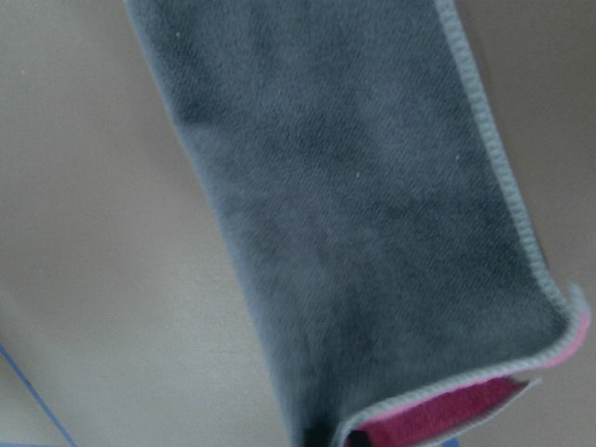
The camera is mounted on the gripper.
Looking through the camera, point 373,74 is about 17.5 cm away.
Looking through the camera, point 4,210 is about 31.8 cm away.
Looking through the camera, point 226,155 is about 21.1 cm away.
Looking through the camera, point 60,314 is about 34.9 cm away.
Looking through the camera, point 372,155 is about 18.7 cm away.
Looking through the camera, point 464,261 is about 19.4 cm away.
